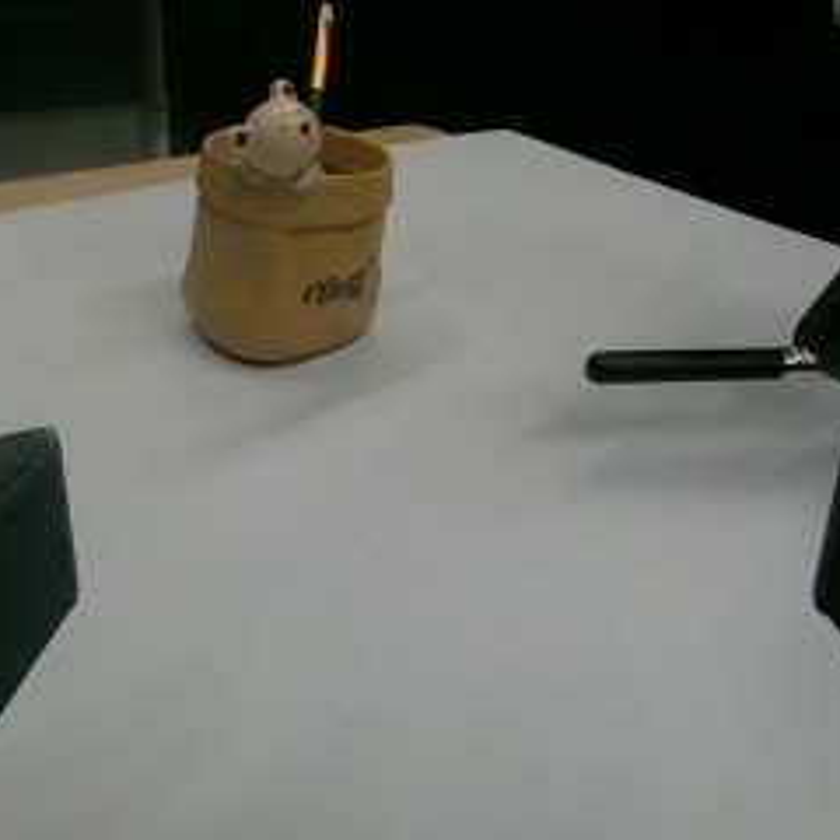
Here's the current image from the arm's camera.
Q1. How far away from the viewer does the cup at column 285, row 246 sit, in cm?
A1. 28.3 cm

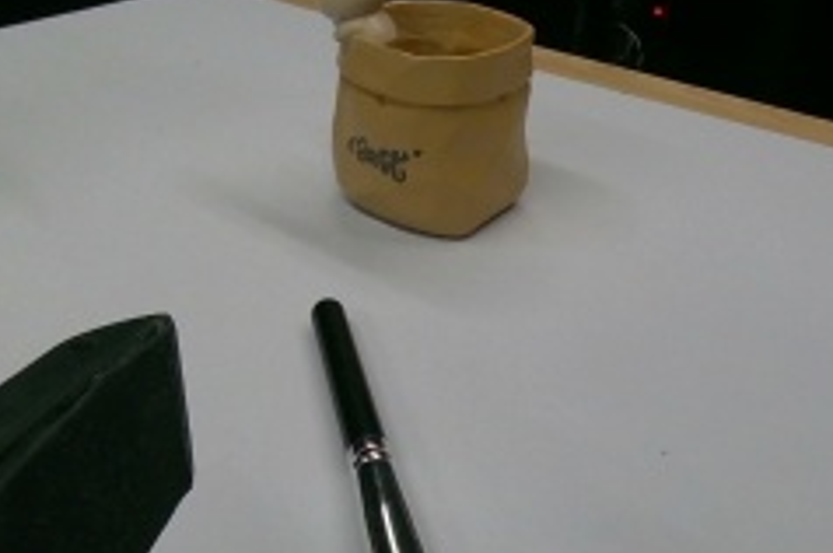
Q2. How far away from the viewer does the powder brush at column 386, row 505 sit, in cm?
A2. 19.0 cm

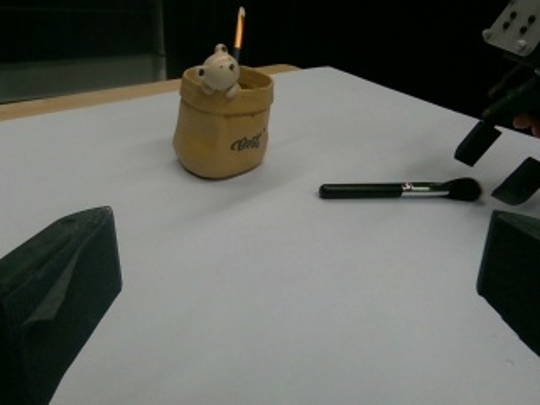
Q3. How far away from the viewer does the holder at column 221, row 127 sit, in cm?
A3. 28.7 cm

